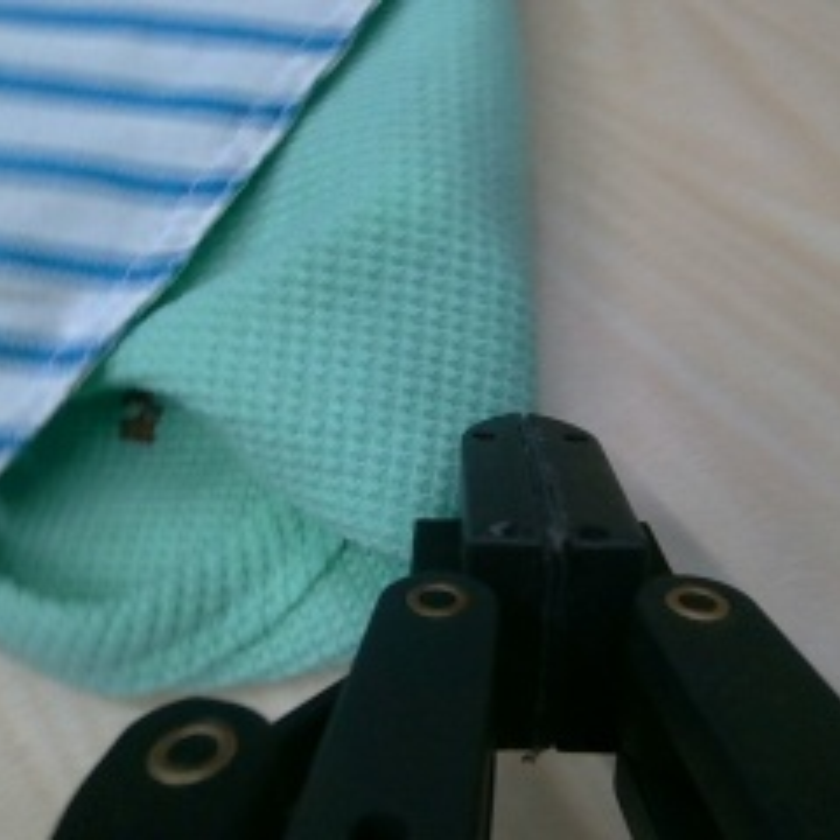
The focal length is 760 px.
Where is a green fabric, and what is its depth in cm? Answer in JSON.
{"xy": [183, 561], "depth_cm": 9.7}
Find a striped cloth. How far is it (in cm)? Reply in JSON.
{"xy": [36, 173], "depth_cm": 15.2}
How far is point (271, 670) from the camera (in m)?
0.094
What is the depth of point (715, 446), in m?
0.121
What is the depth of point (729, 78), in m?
0.156
